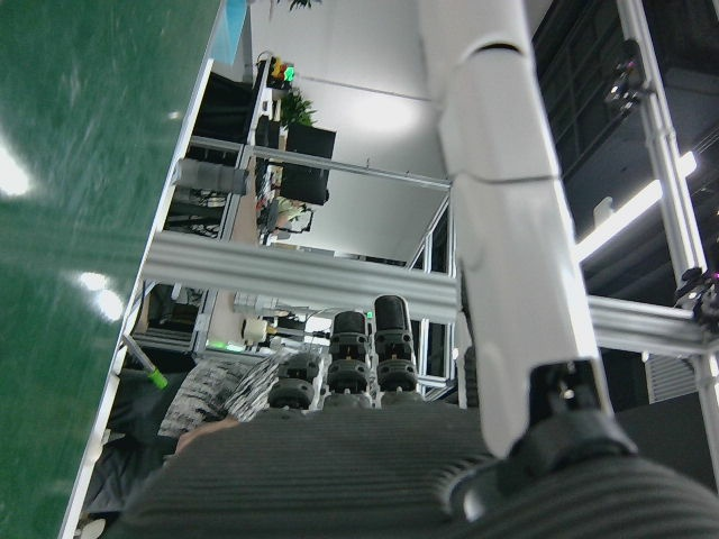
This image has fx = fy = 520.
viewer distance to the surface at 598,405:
12.1 centimeters
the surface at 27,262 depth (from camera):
25.0 centimeters
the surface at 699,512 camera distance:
11.0 centimeters
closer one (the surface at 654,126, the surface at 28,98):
The surface at 28,98
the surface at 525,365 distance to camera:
12.5 centimeters
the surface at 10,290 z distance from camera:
23.9 centimeters
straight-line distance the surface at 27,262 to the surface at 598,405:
25.4 centimeters
